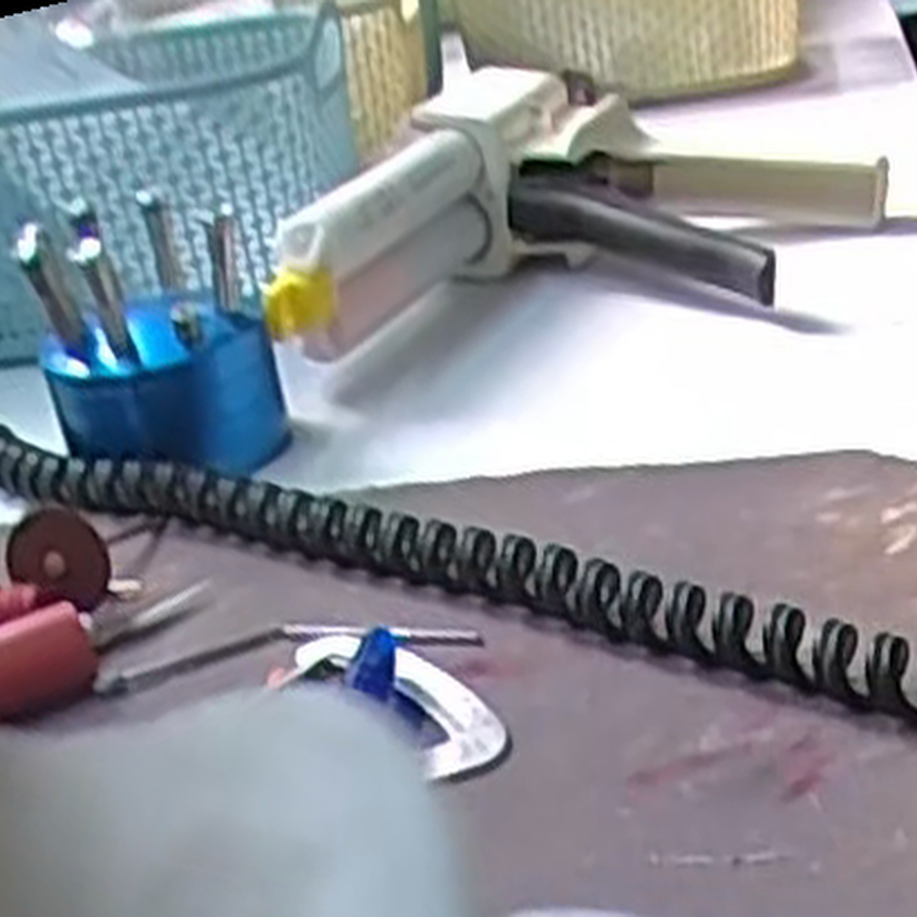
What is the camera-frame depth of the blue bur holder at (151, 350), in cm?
44.9
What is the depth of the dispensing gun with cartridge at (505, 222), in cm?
52.8
